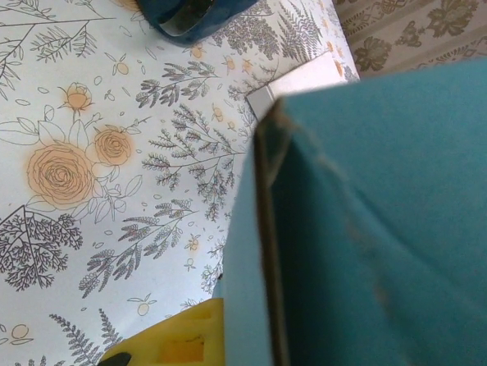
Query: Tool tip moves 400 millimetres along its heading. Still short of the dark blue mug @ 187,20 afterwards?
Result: no
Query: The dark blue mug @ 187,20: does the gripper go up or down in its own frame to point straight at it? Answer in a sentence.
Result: In the tool frame, pointing straight at the dark blue mug @ 187,20 requires the gripper to move up.
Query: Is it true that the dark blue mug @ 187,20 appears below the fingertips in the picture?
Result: No.
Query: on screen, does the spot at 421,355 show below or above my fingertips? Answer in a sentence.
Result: The spot at 421,355 appears below the fingertips in the 2D image.
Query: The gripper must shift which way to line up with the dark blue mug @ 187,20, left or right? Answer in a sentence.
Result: Compared with the jaws, the dark blue mug @ 187,20 is off to the left.
